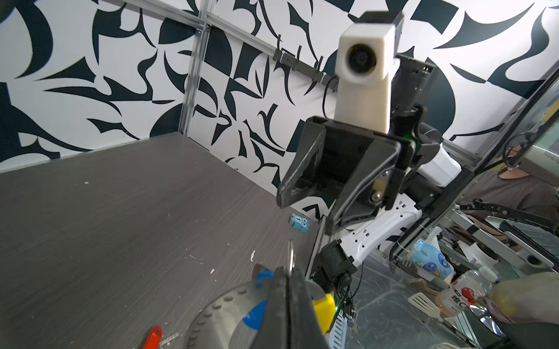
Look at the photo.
What is the distance between the camera and the surface at (297, 321)? Tell me briefly. About 0.064m.
From the surface at (370, 283), how far is the surface at (297, 321)? Tell me briefly. That's roughly 0.699m.
Tell me the distance between the surface at (486, 96) and the surface at (114, 72). Tell me briefly. 1.060m
Which one's further back, the surface at (160, 296) or the surface at (486, 96)? Tell me briefly. The surface at (486, 96) is farther.
Say which is nearer to the lens: the surface at (208, 63) or the surface at (370, 283). Tell me briefly. I'd say the surface at (370, 283).
In terms of distance from the camera, does the surface at (114, 72) exceed the surface at (157, 59)? No
What's the distance between the surface at (157, 59) and the surface at (208, 63)? Tell me briefly. Looks like 0.185m.
